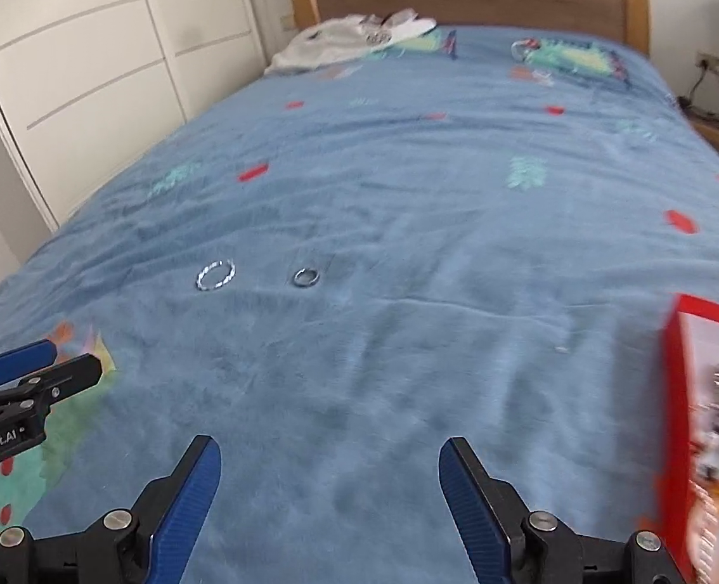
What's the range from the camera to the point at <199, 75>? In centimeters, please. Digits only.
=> 139.2
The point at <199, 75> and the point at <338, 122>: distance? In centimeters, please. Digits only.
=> 119.8
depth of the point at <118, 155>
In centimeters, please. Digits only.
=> 111.0
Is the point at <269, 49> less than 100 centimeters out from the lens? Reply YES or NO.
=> NO.
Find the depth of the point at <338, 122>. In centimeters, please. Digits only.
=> 61.6
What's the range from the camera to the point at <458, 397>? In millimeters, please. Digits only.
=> 221
